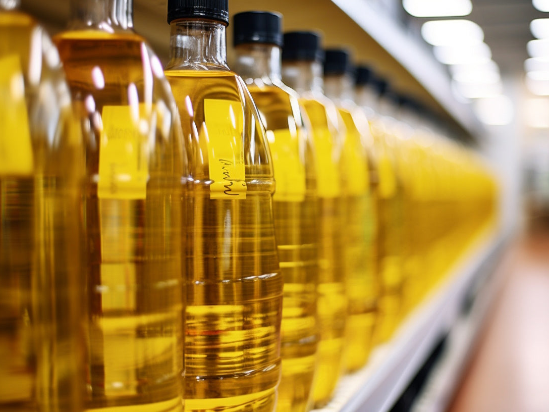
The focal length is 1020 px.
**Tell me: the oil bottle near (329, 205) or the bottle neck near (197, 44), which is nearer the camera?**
the bottle neck

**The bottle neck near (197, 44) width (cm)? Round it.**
about 3cm

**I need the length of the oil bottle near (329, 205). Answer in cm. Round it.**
about 28cm

